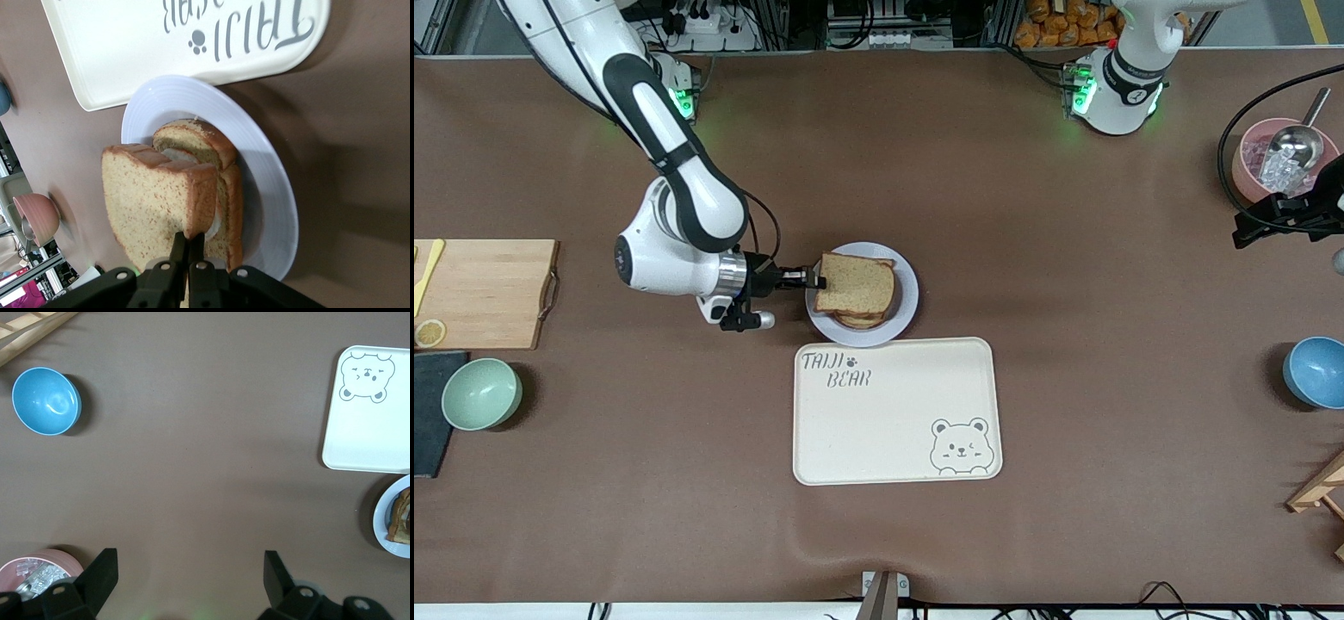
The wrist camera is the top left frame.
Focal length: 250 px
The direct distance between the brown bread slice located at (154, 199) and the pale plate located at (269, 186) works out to 81 mm.
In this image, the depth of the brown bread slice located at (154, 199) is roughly 171 mm.
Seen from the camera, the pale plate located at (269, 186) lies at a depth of 175 mm.
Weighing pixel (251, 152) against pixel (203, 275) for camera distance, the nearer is pixel (203, 275).
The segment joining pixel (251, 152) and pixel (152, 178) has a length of 70 mm.
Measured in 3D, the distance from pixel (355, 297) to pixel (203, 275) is 160 mm.
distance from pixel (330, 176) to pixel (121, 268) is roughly 145 mm
